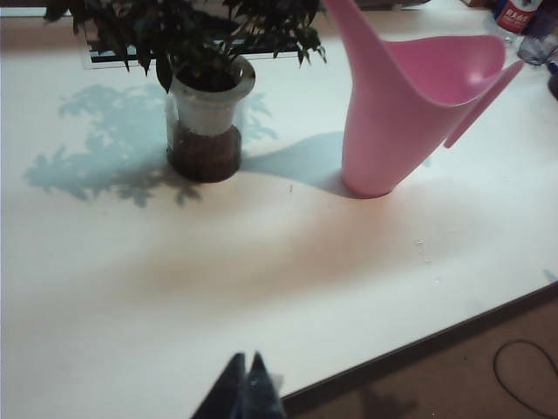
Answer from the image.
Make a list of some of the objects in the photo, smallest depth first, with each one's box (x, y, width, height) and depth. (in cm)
potted green plant: [44, 0, 281, 182], 33.7 cm
pink watering can: [322, 0, 201, 197], 41.1 cm

